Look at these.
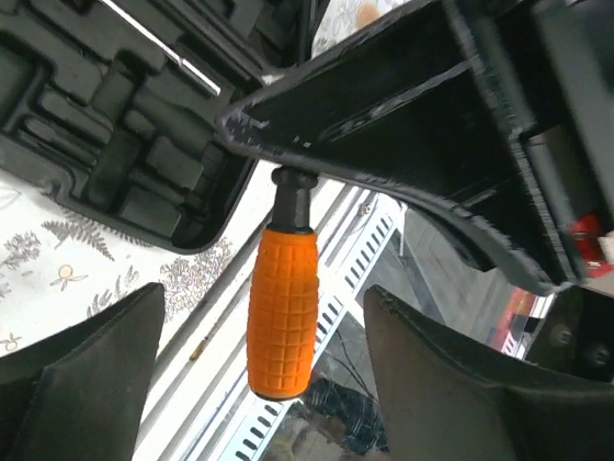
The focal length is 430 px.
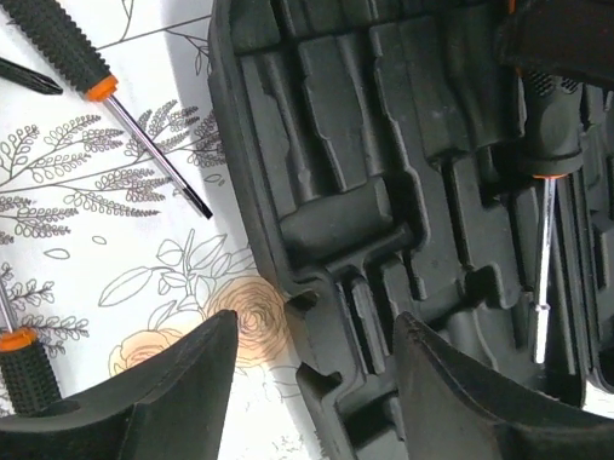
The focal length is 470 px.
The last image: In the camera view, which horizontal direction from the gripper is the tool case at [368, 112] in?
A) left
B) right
B

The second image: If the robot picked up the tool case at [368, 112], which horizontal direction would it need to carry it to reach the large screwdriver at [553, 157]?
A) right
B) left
A

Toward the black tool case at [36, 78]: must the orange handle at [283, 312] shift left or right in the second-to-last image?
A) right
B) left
B

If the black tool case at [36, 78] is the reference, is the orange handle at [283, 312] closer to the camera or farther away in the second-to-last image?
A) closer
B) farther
A

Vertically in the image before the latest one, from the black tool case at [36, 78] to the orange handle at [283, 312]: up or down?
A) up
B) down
B

